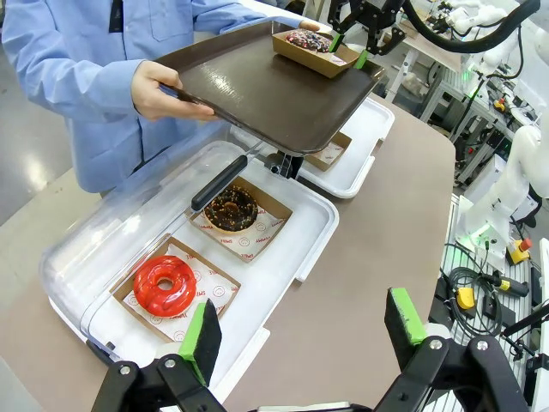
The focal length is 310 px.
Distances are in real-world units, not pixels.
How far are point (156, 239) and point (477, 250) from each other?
2.983 ft

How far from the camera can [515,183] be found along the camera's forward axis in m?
0.703

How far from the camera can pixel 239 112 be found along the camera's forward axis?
40.6 centimetres

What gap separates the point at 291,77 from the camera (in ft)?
1.608

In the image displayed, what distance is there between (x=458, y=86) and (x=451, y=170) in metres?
1.641

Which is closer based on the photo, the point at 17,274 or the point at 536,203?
the point at 17,274

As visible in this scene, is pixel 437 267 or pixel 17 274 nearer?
pixel 437 267

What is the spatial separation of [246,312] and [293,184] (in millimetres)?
266

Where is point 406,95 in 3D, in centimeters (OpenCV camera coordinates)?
(113.1, -98.1, 237.7)

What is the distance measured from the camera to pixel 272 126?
1.305 feet

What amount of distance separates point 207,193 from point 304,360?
0.286 m

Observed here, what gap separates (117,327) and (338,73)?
1.800 ft

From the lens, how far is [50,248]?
0.914ft

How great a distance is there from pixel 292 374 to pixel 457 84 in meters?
2.391

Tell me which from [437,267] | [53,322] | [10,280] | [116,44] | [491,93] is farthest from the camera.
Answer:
[491,93]

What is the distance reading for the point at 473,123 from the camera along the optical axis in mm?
2529

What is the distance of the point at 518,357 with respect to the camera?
1.876ft

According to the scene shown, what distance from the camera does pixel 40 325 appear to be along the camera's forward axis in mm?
351

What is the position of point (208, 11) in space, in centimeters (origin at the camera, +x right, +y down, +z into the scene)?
(-14.1, -42.5, 56.1)

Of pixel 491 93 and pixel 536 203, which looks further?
pixel 491 93

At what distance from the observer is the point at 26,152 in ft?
4.997

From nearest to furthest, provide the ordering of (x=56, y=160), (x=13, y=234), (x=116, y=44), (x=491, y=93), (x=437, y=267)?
(x=116, y=44)
(x=437, y=267)
(x=13, y=234)
(x=56, y=160)
(x=491, y=93)

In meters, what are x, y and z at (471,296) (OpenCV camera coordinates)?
(0.526, 0.229, 0.691)
